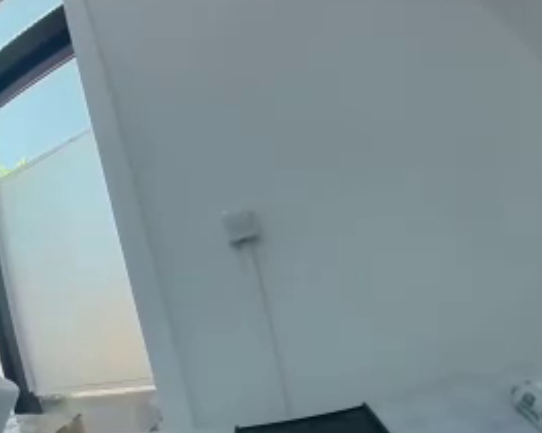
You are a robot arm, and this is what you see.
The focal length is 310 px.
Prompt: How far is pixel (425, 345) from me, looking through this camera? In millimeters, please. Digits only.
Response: 861

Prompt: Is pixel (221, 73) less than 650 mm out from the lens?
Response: No.

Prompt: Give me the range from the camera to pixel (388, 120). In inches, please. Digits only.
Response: 38.6

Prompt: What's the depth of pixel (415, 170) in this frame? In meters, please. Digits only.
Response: 0.953

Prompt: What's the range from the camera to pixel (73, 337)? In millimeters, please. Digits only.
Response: 1139

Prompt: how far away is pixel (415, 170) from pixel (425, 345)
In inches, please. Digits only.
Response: 18.8

